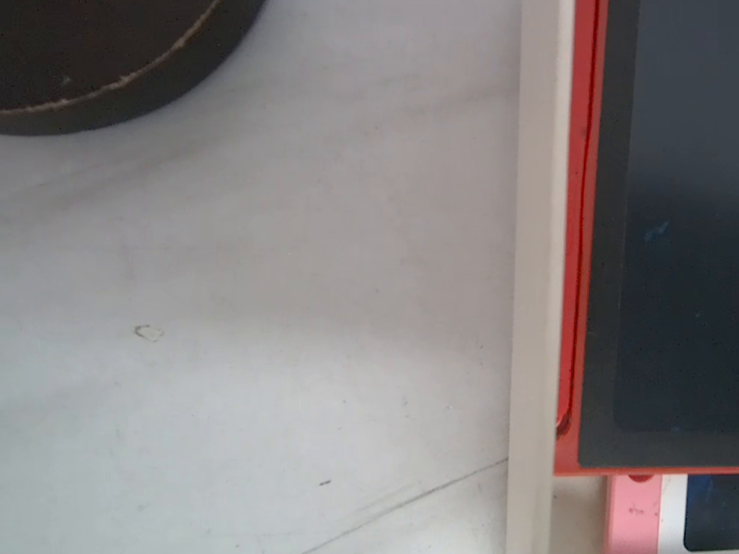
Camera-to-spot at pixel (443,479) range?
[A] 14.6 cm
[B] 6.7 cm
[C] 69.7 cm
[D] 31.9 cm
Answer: A
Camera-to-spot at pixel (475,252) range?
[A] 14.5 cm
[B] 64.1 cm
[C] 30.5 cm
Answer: A
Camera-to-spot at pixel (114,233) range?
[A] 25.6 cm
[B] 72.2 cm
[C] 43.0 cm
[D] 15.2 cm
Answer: D
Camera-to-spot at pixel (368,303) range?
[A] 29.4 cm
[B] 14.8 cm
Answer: B
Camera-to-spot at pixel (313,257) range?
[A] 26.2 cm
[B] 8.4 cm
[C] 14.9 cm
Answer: C
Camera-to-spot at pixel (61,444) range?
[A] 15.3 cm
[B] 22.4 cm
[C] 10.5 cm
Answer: A
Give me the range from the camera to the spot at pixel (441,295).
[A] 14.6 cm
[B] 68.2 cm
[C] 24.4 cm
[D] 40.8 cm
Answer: A
